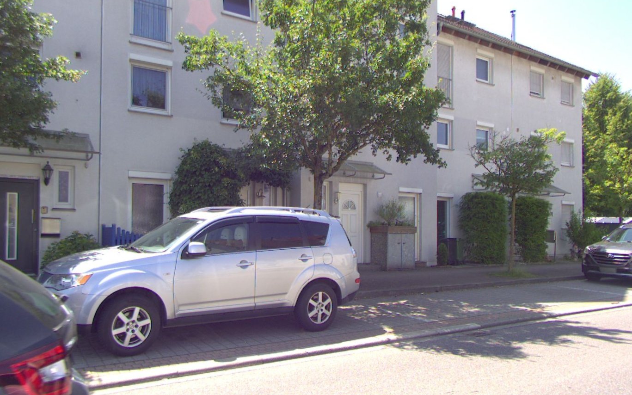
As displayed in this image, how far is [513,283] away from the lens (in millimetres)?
12037

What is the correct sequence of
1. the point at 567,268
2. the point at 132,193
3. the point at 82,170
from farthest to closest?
the point at 567,268
the point at 132,193
the point at 82,170

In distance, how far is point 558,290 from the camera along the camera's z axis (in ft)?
36.3

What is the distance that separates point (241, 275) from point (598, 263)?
38.3 ft

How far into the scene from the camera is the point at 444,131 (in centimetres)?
1774

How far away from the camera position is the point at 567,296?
10.3 meters

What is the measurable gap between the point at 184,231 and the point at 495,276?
9.64 meters

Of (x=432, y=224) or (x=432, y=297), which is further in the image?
(x=432, y=224)

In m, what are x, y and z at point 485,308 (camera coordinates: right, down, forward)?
(3.02, 1.93, 8.48)

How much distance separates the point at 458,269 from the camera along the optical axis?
13.8 m

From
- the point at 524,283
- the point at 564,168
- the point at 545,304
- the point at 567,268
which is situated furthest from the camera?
the point at 564,168

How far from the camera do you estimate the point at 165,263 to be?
517 cm

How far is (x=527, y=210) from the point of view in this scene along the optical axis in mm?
18083

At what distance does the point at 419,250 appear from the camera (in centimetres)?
1566

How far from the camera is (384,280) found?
34.8ft

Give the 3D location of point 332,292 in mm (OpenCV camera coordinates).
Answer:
(231, 1369, 6843)

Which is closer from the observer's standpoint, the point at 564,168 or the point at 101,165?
the point at 101,165

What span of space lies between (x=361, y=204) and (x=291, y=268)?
832 centimetres

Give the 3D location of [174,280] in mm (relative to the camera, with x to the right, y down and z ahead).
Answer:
(-1680, 940, 5229)

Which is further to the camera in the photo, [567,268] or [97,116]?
[567,268]

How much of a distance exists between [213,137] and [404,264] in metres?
6.79

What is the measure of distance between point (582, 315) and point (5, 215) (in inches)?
452

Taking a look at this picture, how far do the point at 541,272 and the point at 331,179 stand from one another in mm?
6552
